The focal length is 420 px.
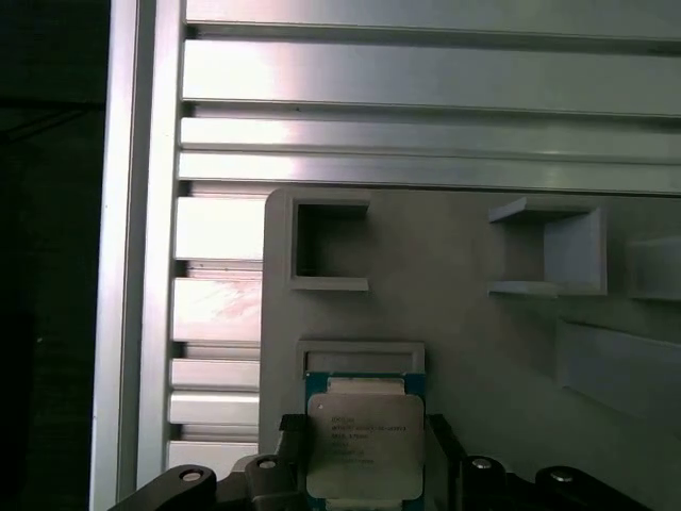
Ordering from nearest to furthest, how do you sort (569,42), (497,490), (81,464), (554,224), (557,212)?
(497,490)
(557,212)
(554,224)
(569,42)
(81,464)

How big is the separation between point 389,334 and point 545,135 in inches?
5.01

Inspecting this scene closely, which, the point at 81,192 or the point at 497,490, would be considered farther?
the point at 81,192

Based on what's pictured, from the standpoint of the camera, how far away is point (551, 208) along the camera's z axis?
0.166m

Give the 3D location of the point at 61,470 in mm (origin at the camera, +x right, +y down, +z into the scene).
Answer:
(-670, 508, 1009)

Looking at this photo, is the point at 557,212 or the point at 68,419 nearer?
the point at 557,212

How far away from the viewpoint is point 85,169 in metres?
1.039

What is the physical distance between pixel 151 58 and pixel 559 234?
0.215 meters

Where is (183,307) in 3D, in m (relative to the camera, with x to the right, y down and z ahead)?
(-0.076, 0.023, 0.207)

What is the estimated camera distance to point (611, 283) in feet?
0.667

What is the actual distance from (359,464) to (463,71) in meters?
0.187

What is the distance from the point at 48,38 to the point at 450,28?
4.039 feet

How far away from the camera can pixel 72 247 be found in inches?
40.61

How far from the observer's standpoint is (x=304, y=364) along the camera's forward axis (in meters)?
0.187

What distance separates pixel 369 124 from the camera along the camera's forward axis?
0.211 meters

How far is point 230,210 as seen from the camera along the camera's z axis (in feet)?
0.685

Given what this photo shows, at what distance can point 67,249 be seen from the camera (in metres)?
1.031
